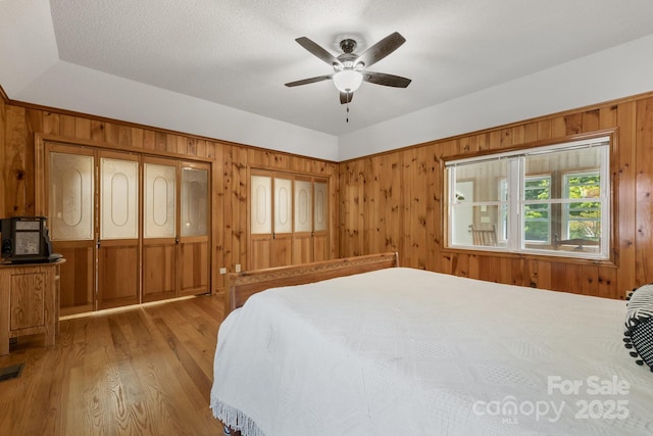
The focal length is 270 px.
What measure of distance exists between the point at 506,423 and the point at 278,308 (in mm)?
1036

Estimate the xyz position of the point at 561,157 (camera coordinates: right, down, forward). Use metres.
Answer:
(2.56, -0.65, 2.94)

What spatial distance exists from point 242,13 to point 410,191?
10.1 ft

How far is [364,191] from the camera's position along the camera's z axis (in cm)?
493

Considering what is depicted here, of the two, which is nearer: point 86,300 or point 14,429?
point 14,429

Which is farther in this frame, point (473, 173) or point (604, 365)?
point (473, 173)

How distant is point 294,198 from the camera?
4.99 m

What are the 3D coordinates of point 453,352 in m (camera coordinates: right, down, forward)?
(0.45, 0.47, 0.95)

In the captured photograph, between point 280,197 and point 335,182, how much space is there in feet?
4.17

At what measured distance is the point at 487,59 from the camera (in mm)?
2701

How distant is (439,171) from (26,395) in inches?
176

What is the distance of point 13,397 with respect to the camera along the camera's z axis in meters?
1.74

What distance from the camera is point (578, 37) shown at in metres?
2.36

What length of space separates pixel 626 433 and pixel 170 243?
420 centimetres

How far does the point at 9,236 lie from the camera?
2.38 meters

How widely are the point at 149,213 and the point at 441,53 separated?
3890mm

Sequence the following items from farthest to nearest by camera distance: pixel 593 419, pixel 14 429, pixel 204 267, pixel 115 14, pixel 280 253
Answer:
pixel 280 253, pixel 204 267, pixel 115 14, pixel 14 429, pixel 593 419

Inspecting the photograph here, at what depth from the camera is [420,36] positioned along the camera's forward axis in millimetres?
2338

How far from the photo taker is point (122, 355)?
227 cm

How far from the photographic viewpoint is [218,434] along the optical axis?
4.92ft

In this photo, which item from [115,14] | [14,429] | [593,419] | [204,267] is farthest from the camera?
[204,267]

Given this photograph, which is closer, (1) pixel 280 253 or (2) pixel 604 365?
(2) pixel 604 365

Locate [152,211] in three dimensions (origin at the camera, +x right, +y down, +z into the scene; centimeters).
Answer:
(-232, -8, 359)
